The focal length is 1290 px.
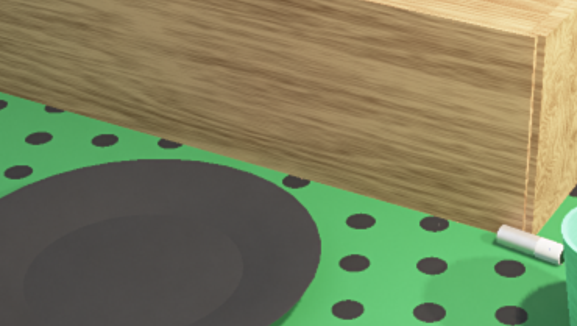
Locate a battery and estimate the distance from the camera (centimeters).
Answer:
[530, 244], 88.7 centimeters

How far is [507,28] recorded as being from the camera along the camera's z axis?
844mm

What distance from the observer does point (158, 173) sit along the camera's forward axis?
98.2 centimetres

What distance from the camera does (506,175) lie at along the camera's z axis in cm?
89.4

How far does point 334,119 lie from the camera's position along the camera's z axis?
0.955 metres

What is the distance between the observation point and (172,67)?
3.350 feet
